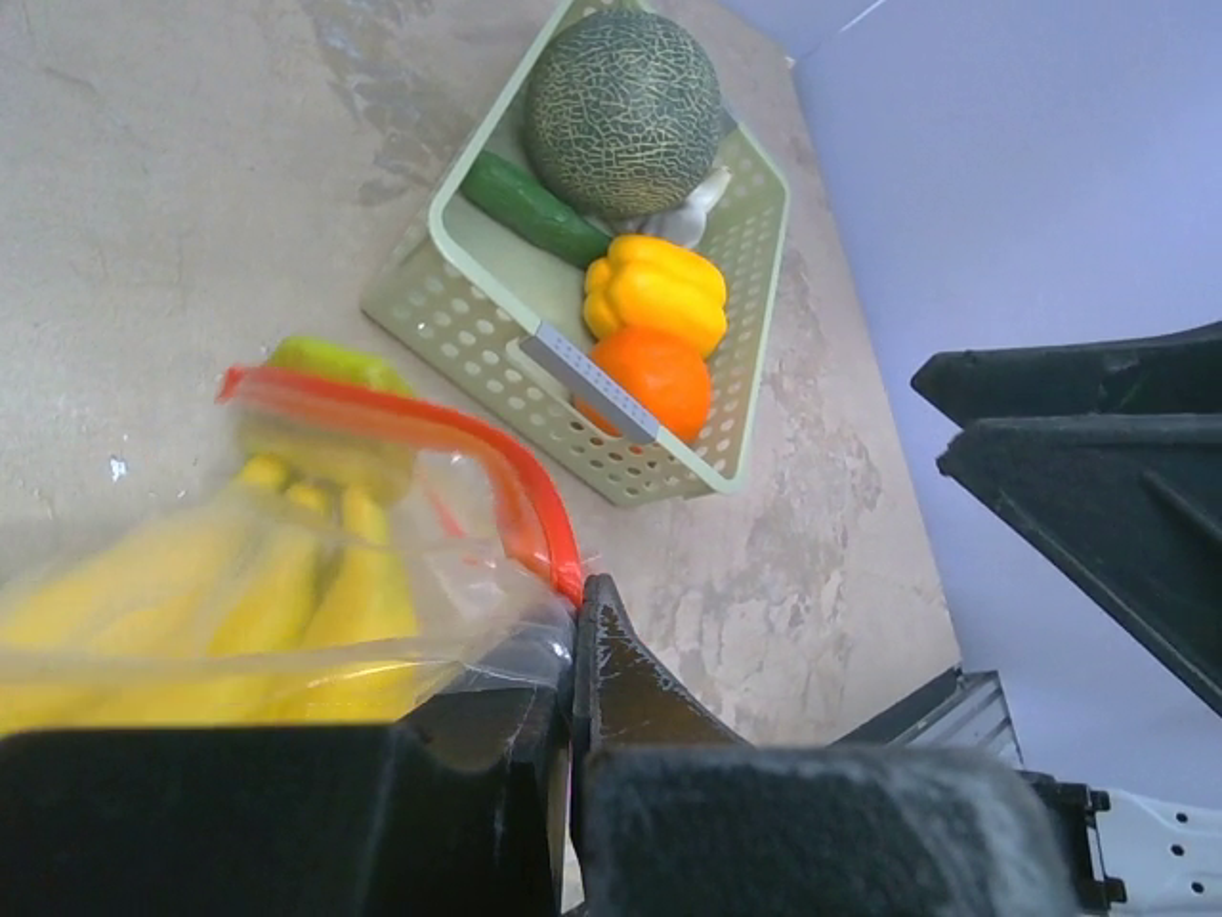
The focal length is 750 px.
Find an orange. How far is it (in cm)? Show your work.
Position in the image: (655, 367)
Edges: (617, 332), (707, 412)
Size in pixels = √((707 − 617)² + (412 − 332)²) = 120 px
Actual size ≈ 6.7 cm
Distance from the camera = focal length × actual size / size in pixels = 750 × 6.7 / 120 = 41.9 cm
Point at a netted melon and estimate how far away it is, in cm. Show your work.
Position in the image: (621, 138)
Edges: (525, 110), (720, 119)
Size in pixels = √((720 − 525)² + (119 − 110)²) = 195 px
Actual size ≈ 11.2 cm
Distance from the camera = focal length × actual size / size in pixels = 750 × 11.2 / 195 = 43.1 cm
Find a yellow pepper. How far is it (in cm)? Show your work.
Position in the image: (655, 285)
Edges: (585, 281), (724, 304)
Size in pixels = √((724 − 585)² + (304 − 281)²) = 141 px
Actual size ≈ 8.7 cm
Distance from the camera = focal length × actual size / size in pixels = 750 × 8.7 / 141 = 46.3 cm
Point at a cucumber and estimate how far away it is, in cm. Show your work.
Position in the image: (499, 186)
Edges: (520, 236), (549, 193)
Size in pixels = √((549 − 520)² + (236 − 193)²) = 52 px
Actual size ≈ 3.0 cm
Distance from the camera = focal length × actual size / size in pixels = 750 × 3.0 / 52 = 43.3 cm
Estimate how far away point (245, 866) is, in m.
0.030
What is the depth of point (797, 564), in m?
0.572
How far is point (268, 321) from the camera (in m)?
0.326
